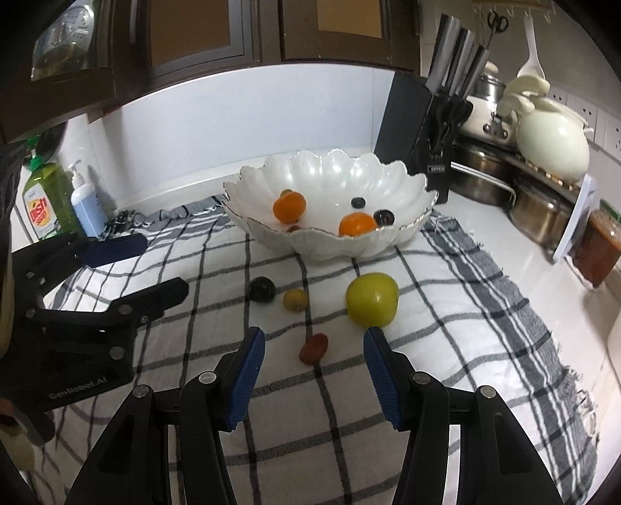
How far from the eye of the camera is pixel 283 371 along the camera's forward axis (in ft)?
0.585

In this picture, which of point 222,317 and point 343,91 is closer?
point 222,317

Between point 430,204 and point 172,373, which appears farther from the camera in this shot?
point 430,204

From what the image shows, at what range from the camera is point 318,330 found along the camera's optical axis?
20.7cm

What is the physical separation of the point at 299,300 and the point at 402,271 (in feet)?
0.408

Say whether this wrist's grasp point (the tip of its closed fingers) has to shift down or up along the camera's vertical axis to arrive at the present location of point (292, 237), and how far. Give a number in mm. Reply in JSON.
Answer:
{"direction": "up", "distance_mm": 64}

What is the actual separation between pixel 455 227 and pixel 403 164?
129mm

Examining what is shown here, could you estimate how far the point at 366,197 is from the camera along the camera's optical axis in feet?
1.217

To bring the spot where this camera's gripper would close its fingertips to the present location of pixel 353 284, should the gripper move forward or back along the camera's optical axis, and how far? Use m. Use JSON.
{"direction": "forward", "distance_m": 0.070}

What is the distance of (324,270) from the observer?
0.267m

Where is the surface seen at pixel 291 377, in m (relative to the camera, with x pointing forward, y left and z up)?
(0.174, 0.018, -0.086)

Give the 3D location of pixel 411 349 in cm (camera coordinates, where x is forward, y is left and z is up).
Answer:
(18.6, -8.3, -7.0)

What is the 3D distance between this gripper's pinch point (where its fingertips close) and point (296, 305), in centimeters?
8.8

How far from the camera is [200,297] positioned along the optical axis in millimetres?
240

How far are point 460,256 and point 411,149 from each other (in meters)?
0.184

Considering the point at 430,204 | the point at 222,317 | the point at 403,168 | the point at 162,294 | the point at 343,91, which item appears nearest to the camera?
the point at 162,294

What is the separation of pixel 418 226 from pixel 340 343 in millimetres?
145

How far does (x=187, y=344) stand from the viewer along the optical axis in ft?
0.641

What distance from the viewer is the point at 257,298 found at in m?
0.225

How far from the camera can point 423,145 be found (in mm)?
316

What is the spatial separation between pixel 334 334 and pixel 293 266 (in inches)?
3.95

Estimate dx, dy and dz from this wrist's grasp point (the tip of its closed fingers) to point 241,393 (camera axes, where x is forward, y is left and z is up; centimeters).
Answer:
(-5.1, 2.8, -1.1)

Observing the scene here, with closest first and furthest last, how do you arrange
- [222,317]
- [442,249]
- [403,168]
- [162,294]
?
[162,294] → [222,317] → [442,249] → [403,168]

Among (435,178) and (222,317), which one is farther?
(435,178)

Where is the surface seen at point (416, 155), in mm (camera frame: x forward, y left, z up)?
(328, -163, 178)

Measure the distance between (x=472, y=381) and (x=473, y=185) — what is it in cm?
40.2

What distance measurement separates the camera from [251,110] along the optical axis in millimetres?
362
